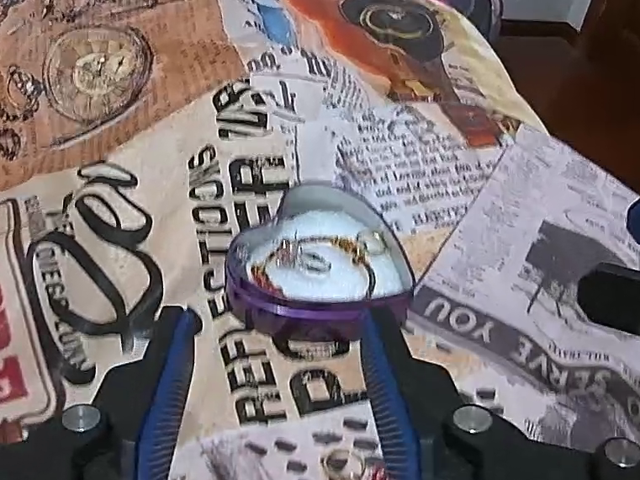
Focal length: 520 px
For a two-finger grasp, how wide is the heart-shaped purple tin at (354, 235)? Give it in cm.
Around 10.0cm across.
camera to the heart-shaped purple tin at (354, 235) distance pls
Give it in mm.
Roughly 300mm from the viewpoint.
